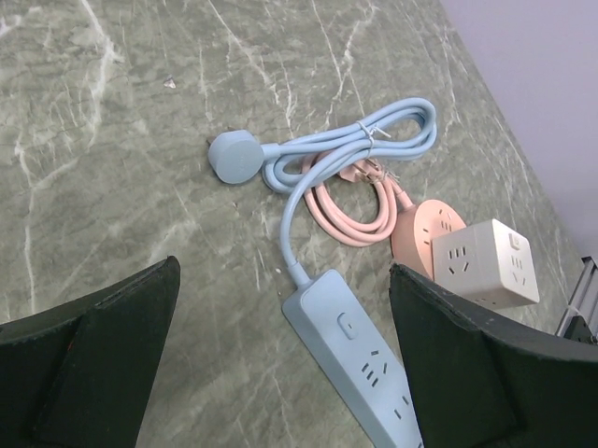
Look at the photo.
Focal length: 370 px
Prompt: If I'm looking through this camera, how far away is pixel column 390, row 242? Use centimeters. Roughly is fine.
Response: approximately 35 cm

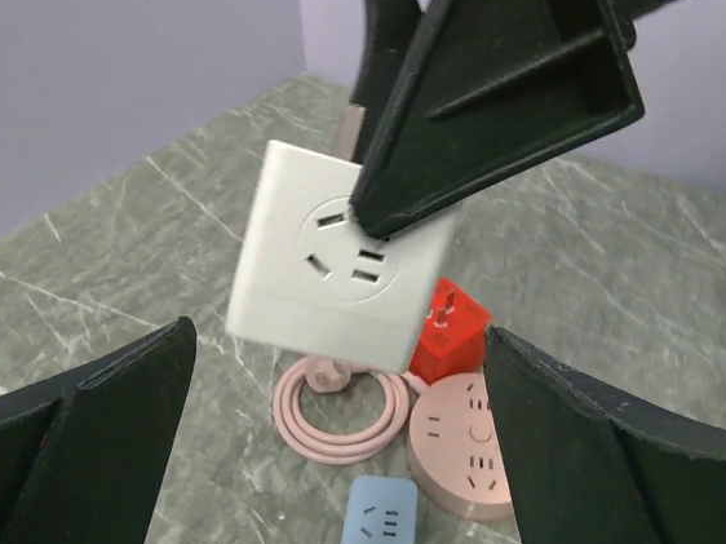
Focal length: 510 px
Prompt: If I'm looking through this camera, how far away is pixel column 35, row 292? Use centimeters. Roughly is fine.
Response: approximately 49 cm

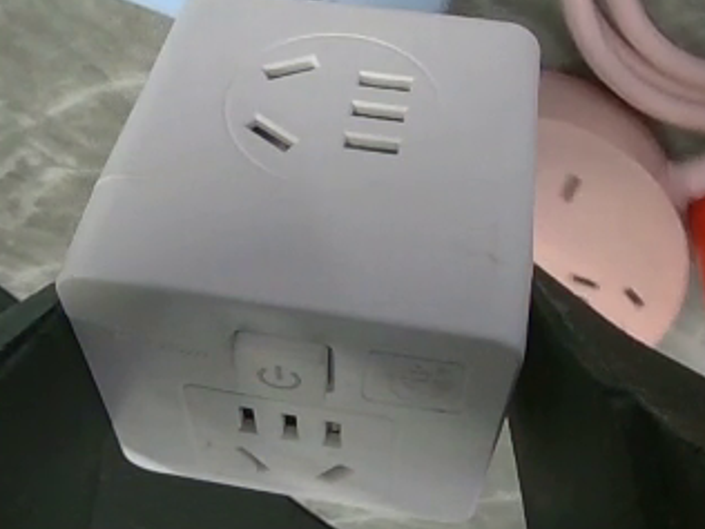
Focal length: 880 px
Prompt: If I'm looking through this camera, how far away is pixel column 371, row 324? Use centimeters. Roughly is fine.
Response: approximately 11 cm

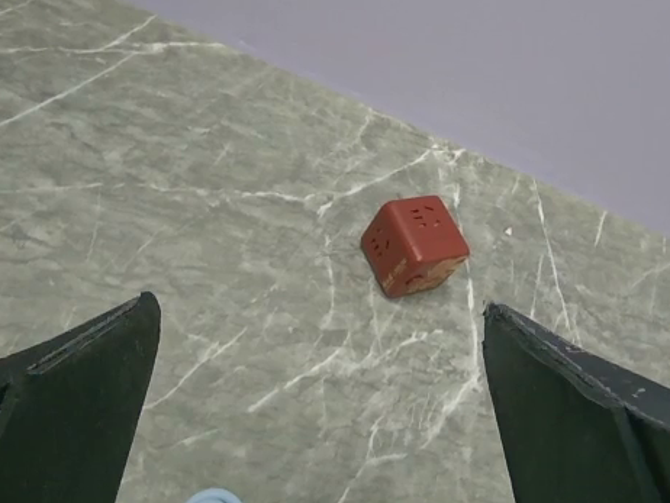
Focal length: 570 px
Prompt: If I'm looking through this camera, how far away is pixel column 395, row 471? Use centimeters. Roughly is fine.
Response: approximately 37 cm

